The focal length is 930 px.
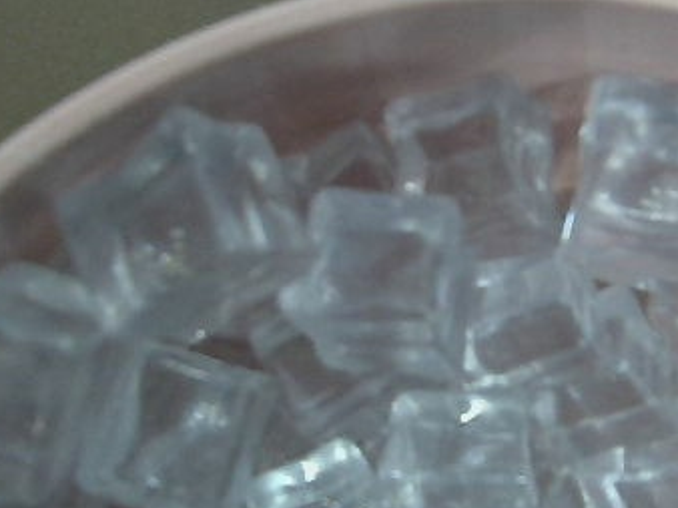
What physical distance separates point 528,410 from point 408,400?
21mm

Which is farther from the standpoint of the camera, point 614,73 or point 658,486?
point 658,486

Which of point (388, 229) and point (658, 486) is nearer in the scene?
point (388, 229)

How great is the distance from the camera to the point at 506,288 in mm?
141

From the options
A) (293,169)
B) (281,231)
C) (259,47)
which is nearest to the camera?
(259,47)

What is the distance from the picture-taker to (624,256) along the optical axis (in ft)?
0.461

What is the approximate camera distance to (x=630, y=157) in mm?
136

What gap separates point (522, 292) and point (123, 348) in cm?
6.0

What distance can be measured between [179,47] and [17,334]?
40 millimetres

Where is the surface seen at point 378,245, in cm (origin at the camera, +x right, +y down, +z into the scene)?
(0.5, -0.1, 12.9)

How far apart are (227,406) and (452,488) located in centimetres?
4.0

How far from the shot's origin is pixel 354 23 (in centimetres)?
10.2

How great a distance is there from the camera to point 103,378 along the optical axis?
0.388 feet

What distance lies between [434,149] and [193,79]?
0.051 meters

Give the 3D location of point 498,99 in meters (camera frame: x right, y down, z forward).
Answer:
(0.024, -0.023, 0.139)

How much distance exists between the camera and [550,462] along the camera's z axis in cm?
15.3

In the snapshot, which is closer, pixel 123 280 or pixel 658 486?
pixel 123 280

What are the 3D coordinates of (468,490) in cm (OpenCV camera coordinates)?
(2.1, 3.8, 14.8)

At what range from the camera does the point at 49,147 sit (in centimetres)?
9.7

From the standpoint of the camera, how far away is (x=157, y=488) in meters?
0.134

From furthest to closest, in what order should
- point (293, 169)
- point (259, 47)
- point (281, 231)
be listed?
point (293, 169), point (281, 231), point (259, 47)

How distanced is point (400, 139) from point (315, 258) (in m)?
0.029

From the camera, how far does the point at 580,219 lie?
140 millimetres
